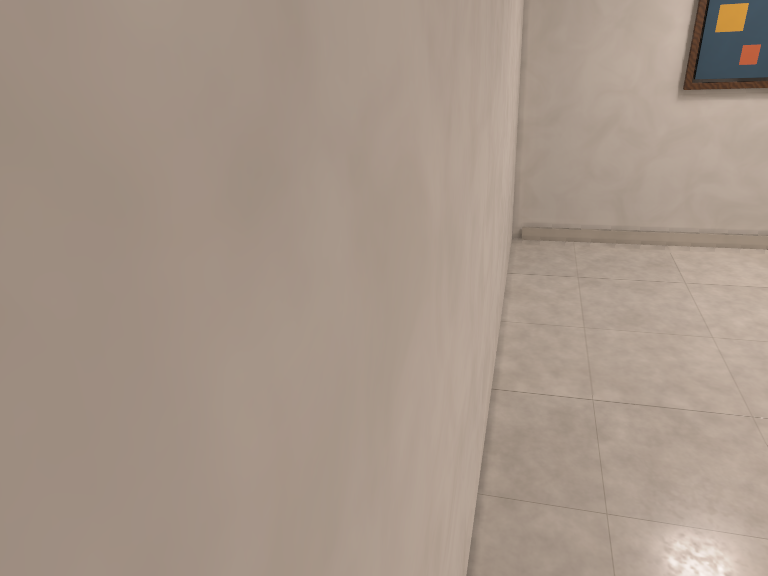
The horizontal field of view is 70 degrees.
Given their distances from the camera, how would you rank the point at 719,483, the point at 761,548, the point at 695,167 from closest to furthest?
the point at 761,548 < the point at 719,483 < the point at 695,167

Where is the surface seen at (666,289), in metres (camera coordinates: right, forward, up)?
(2.307, 4.441, -0.012)

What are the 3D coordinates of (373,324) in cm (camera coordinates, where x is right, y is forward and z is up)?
(-1.2, 61.7, -4.1)

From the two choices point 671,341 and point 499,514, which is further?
point 671,341

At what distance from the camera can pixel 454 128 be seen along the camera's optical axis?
113.7 cm

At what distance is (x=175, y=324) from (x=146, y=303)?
2.4 cm

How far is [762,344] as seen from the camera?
368.0cm

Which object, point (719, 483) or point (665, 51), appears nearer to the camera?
point (719, 483)

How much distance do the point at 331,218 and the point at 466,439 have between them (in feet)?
5.194

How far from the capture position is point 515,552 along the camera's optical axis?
2397 millimetres

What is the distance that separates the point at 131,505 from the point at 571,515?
2.694 metres

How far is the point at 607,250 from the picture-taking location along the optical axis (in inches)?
204.41

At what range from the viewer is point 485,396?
112.10 inches

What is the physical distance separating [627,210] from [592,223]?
33.1 centimetres

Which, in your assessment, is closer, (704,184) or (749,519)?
(749,519)

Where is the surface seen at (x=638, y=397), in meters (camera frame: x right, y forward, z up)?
(1.530, 3.271, -0.658)

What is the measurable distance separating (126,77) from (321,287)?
0.250 m

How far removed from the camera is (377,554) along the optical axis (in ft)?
2.320

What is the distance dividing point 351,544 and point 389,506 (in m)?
0.180

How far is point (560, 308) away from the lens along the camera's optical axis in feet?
14.004

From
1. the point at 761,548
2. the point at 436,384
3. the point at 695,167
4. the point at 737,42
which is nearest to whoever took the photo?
the point at 436,384

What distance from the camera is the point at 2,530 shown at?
181 mm

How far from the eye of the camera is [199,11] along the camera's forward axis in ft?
0.877
